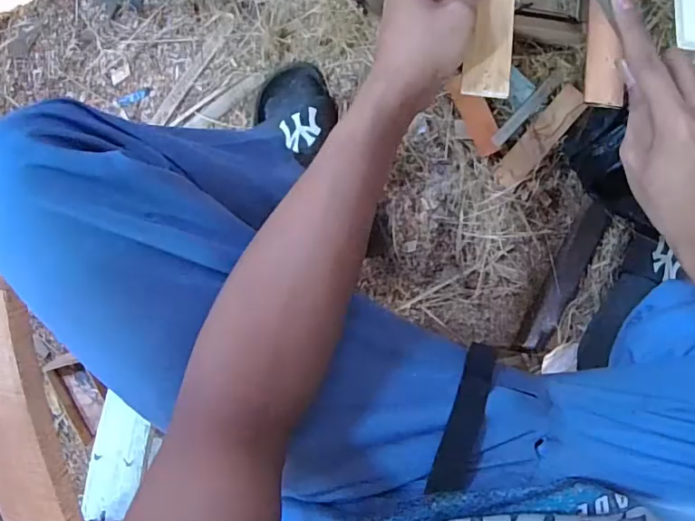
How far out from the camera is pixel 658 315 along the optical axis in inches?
22.35

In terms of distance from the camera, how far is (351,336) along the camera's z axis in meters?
0.426

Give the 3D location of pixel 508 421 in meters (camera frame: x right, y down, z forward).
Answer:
(0.121, 0.131, 0.419)

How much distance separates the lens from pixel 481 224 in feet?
2.291

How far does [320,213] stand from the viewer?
1.125 feet

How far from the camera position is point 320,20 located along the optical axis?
2.236 ft

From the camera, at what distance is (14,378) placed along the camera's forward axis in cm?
42.0

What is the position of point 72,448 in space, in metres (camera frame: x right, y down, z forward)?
(-0.527, 0.358, 0.913)

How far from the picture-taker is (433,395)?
41.9cm

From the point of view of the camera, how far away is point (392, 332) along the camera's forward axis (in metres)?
0.431

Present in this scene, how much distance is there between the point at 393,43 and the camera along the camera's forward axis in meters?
0.354

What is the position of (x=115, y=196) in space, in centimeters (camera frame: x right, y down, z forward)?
(-16.3, -3.8, 36.2)
